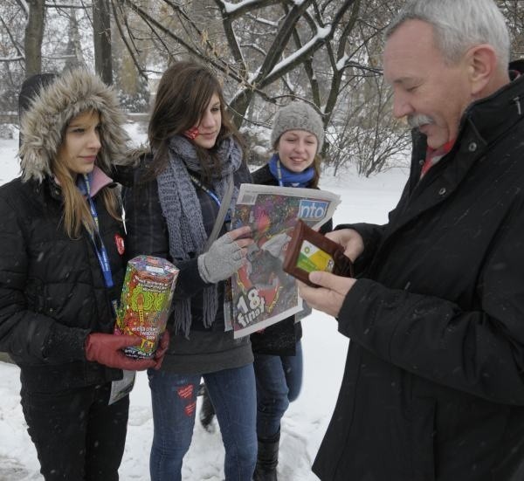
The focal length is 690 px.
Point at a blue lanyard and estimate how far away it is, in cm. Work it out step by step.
Pixel: (99, 240)
Opposite edges: (84, 175), (109, 286)
Size in pixels = √((109 − 84)² + (286 − 175)²) = 114 px
Real size ≈ 32.8 cm
Distance = focal length × real size / size in pixels = 690 × 32.8 / 114 = 198.5 cm
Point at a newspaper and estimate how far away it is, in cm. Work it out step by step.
Pixel: (269, 252)
Opposite edges: (246, 334), (290, 188)
Size in pixels = √((290 − 246)² + (334 − 188)²) = 152 px
Real size ≈ 44.5 cm
Distance = focal length × real size / size in pixels = 690 × 44.5 / 152 = 202.0 cm
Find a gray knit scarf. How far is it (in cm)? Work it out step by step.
Pixel: (190, 214)
Opposite edges: (187, 336), (192, 144)
Size in pixels = √((192 − 187)² + (336 − 144)²) = 192 px
Real size ≈ 55.4 cm
Distance = focal length × real size / size in pixels = 690 × 55.4 / 192 = 199.1 cm
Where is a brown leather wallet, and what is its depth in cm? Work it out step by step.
Pixel: (314, 255)
Opposite edges: (287, 245), (352, 267)
Size in pixels = √((352 − 287)² + (267 − 245)²) = 69 px
Real size ≈ 15.7 cm
Distance = focal length × real size / size in pixels = 690 × 15.7 / 69 = 157.0 cm
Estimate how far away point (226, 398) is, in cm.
209.0
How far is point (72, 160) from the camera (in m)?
1.959
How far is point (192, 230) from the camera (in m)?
1.981
